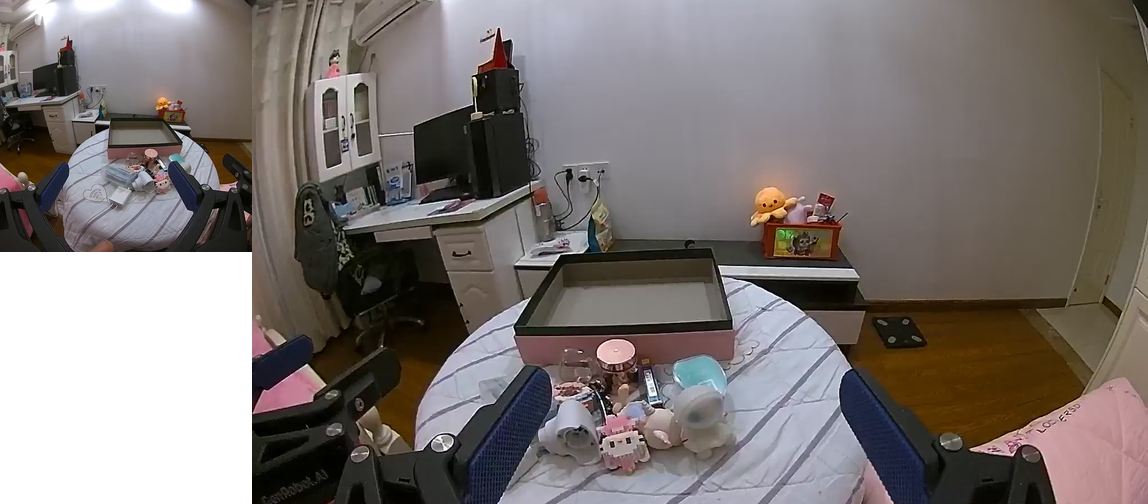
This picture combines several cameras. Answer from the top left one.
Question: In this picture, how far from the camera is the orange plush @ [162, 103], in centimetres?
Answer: The orange plush @ [162, 103] sits about 140.5 cm away.

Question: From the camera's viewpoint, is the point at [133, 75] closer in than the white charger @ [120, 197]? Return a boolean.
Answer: false

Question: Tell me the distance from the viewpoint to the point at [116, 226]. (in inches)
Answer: The depth is 7.7 in.

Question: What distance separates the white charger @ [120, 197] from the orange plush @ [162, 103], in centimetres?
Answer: Approximately 132.3 cm.

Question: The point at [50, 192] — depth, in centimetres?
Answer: 6.5 cm.

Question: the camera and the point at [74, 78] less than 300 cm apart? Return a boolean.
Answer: true

